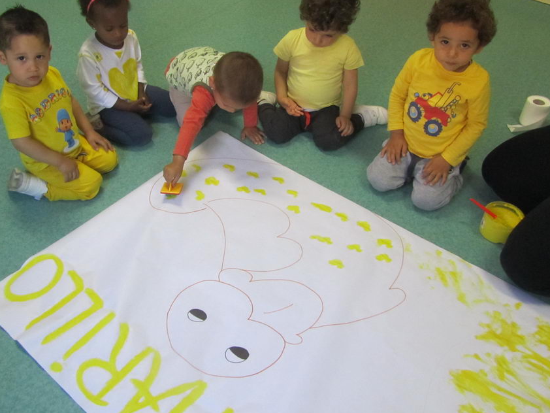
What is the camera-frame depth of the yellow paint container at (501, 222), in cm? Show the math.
Edge pixels: (510, 204), (484, 238)
Actual size across the view: about 10.8 cm
Apparent size = sqrt((510 - 484)^2 + (238 - 204)^2) = 43 px
Focal length: about 500 px
Depth = focal length * actual size / apparent size = 500 * 10.8 / 43 = 125.6 cm
